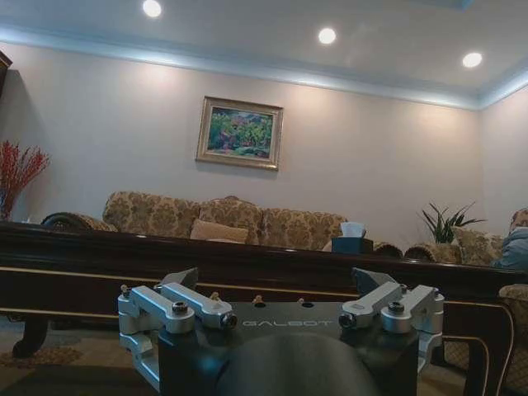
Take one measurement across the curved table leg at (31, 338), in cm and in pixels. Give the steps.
Real size ≈ 8.2 cm
Edge pixels: (23, 335), (42, 343)
Apparent size = sqrt((42 - 23)^2 + (343 - 335)^2) = 21 px
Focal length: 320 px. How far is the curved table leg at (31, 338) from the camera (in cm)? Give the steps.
Distance from the camera = focal length * real size / apparent size = 320 * 8.2 / 21 = 125.0 cm
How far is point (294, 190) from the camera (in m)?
3.12
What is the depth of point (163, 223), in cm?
259.1
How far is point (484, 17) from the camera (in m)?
2.60
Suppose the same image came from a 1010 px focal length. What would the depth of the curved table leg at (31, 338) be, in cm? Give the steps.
Distance from the camera = focal length * real size / apparent size = 1010 * 8.2 / 21 = 394.4 cm
